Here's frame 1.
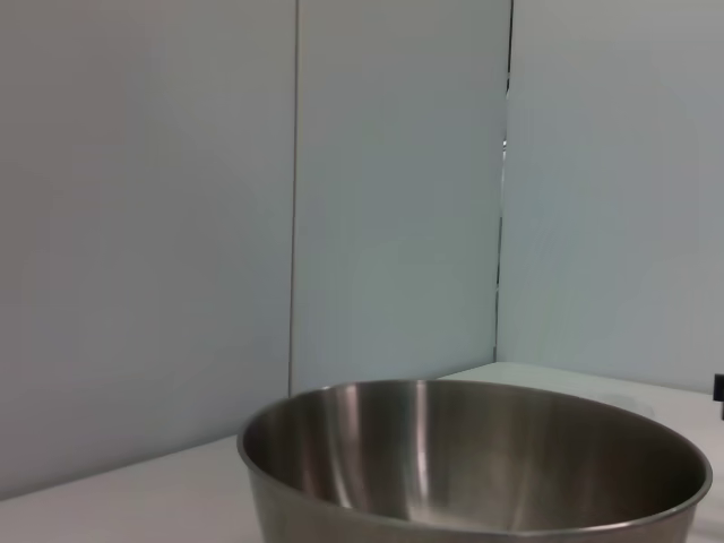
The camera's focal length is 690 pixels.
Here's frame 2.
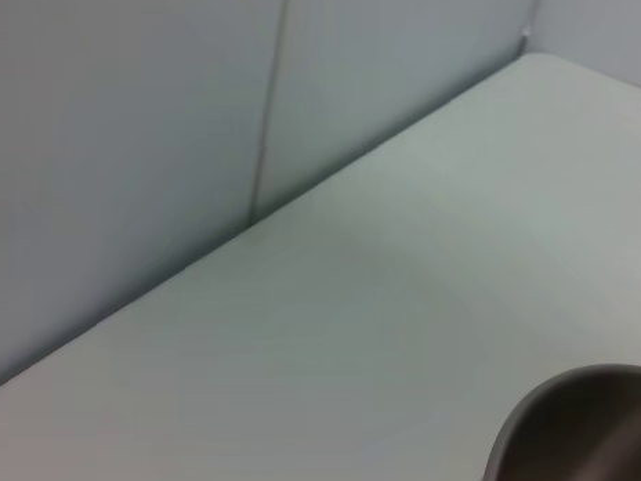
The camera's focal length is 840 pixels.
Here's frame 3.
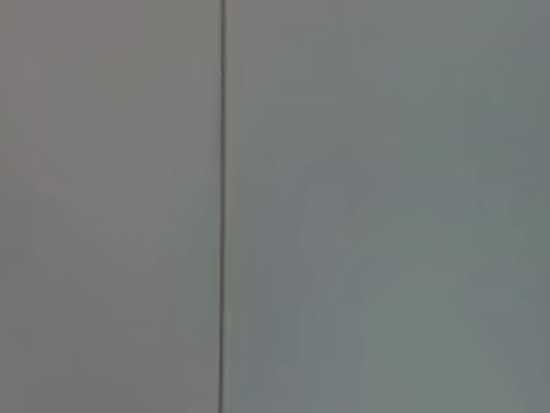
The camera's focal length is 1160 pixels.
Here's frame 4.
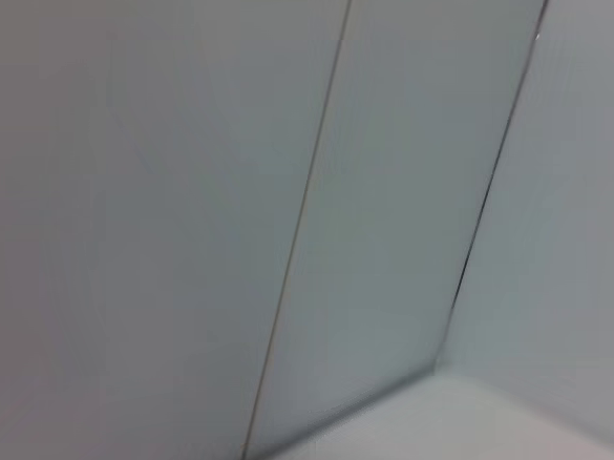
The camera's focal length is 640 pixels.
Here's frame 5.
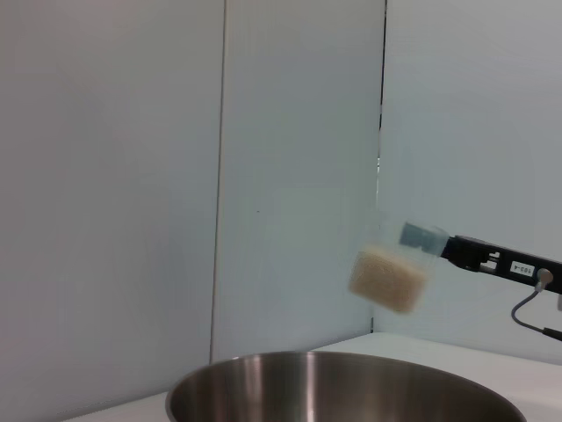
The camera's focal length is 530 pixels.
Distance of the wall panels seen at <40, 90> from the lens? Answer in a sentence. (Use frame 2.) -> The photo places the wall panels seen at <40, 90> at a depth of 33.1 cm.
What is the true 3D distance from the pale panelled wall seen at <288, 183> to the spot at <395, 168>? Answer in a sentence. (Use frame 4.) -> Going straight from the pale panelled wall seen at <288, 183> to the spot at <395, 168> covers 16.4 cm.
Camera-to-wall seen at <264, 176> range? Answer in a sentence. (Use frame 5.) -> As far as I can tell, the wall seen at <264, 176> is 73.3 cm from the camera.
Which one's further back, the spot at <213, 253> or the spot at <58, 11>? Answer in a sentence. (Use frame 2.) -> For the spot at <213, 253> versus the spot at <58, 11>, the deeper object is the spot at <213, 253>.
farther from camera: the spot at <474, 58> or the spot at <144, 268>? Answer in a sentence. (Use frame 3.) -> Measured from the camera, the farther of the spot at <474, 58> and the spot at <144, 268> is the spot at <474, 58>.
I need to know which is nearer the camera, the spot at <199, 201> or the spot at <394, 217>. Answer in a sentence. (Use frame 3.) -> The spot at <199, 201> and the spot at <394, 217> differ in depth, and the closer of them is the spot at <199, 201>.
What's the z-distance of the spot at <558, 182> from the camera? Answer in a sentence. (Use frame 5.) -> The spot at <558, 182> lies at roughly 77.9 cm from the camera.
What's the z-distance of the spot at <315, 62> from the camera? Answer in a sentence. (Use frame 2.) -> The depth of the spot at <315, 62> is 50.4 cm.
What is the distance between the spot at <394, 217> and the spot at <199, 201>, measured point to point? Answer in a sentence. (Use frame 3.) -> The actual distance between the spot at <394, 217> and the spot at <199, 201> is close to 17.8 cm.
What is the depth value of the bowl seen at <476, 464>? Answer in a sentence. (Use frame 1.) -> The camera sees the bowl seen at <476, 464> at a depth of 41.4 cm.
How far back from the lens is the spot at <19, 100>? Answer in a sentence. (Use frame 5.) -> From where the picture was taken, the spot at <19, 100> is about 47.5 cm away.
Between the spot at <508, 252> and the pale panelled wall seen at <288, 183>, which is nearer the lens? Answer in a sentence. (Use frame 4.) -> Looking at the pale panelled wall seen at <288, 183> and the spot at <508, 252>, the camera sits closer to the pale panelled wall seen at <288, 183>.
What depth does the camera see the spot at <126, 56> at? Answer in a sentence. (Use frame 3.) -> The spot at <126, 56> is at a depth of 63.6 cm.
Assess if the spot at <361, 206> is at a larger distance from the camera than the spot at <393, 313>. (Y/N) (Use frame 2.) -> Y
